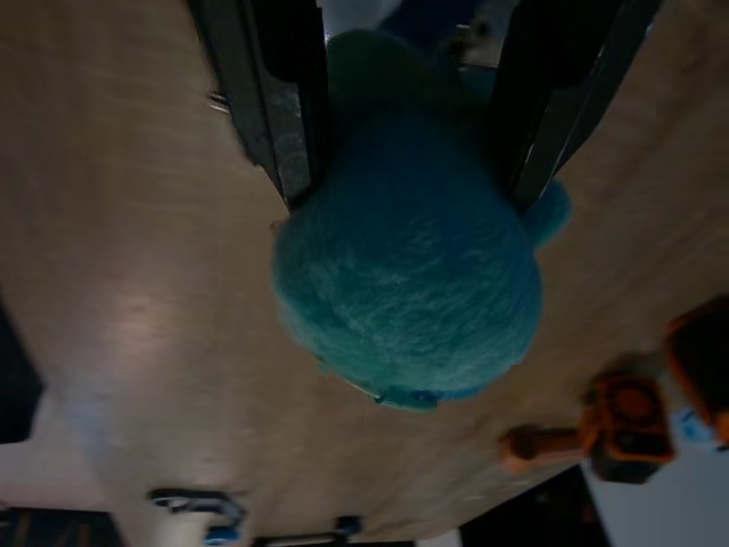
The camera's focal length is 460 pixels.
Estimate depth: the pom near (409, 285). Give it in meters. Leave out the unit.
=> 0.078
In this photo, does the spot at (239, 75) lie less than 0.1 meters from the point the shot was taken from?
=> Yes
